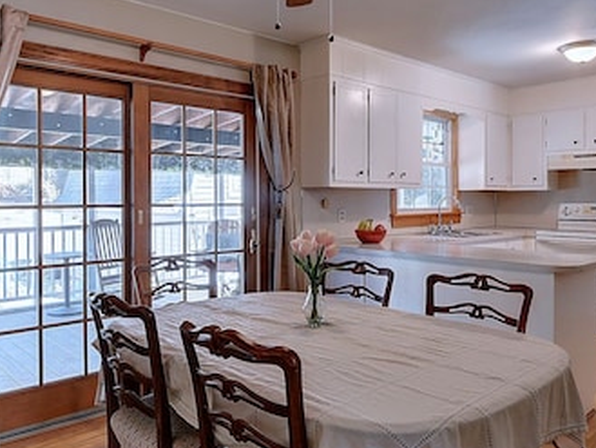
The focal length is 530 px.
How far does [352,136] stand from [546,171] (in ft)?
8.60

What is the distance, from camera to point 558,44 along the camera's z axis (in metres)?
4.00

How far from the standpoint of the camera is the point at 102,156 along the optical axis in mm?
3302

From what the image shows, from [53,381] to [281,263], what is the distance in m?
1.64

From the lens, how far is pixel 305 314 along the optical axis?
2371mm

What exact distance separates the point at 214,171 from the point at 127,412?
1991mm

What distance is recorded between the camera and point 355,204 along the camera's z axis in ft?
15.0

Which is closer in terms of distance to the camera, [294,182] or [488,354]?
[488,354]

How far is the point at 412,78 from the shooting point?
14.9ft

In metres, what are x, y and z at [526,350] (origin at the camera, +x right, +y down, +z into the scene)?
(0.78, 0.43, 1.79)

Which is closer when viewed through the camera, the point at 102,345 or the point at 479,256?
the point at 102,345

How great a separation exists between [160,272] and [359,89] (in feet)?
6.70

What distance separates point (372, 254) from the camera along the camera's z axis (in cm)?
389

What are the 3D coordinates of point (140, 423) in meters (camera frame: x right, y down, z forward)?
(-0.59, 0.75, 2.07)

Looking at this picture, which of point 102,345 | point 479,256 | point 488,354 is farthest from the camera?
point 479,256

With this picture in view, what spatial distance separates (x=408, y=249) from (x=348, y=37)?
166 cm

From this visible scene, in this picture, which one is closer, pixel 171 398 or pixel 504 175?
pixel 171 398

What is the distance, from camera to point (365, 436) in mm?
1252

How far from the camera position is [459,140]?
219 inches

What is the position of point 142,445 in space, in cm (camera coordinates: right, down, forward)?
(-55, 78, 196)

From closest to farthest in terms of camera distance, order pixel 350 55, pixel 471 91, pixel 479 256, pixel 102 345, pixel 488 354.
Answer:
pixel 488 354, pixel 102 345, pixel 479 256, pixel 350 55, pixel 471 91

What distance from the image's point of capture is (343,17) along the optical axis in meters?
3.49

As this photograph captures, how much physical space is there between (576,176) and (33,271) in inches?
207
